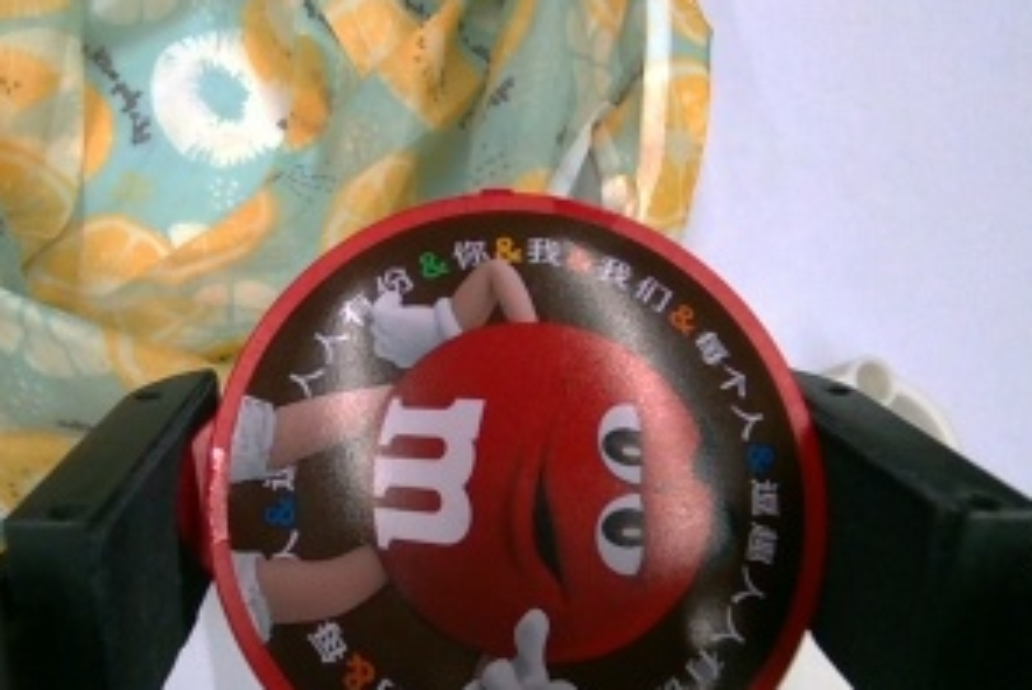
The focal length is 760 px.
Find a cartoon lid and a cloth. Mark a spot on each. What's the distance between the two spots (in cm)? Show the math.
Cartoon lid: at (516, 485), depth ≈ 7.7 cm
Cloth: at (61, 134), depth ≈ 22.3 cm
Offset in the image plane ≈ 14.0 cm
Depth offset = 22.3 − 7.7 = 14.6 cm
Distance = √(offset in the image plane² + depth offset²) = √(14.0² + 14.6²) = 20.2 cm
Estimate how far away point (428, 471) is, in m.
0.077
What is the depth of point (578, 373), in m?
0.078
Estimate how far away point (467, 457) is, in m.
0.077
